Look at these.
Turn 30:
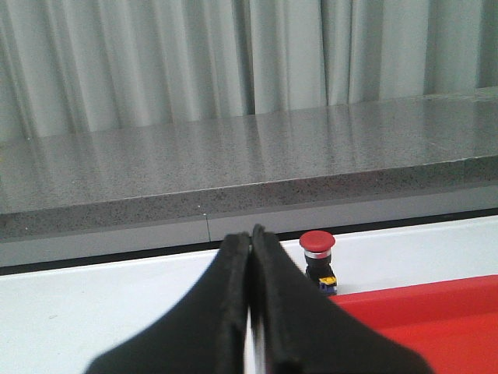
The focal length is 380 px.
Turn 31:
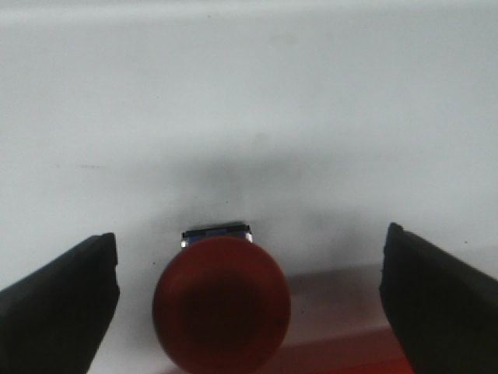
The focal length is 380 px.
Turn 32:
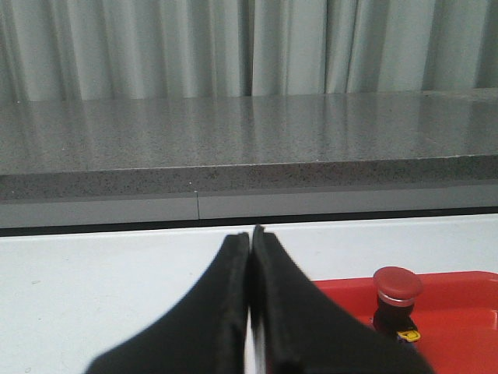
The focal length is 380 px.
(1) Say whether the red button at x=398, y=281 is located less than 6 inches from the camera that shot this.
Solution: No.
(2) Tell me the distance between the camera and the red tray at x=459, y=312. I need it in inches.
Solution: 15.3
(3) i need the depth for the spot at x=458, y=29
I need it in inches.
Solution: 45.2
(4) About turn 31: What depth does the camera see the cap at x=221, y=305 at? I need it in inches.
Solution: 4.4
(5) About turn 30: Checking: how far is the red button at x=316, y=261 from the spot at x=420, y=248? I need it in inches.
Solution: 7.4
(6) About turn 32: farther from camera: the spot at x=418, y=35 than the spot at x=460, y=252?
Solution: Yes.
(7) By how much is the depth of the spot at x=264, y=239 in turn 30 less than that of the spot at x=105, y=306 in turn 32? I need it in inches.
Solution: 11.9
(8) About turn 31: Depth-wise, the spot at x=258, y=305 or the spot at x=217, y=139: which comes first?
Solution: spot at x=258, y=305
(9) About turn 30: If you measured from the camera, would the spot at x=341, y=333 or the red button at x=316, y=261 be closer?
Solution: spot at x=341, y=333
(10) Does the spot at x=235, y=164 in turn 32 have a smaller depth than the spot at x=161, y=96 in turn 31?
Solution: No.
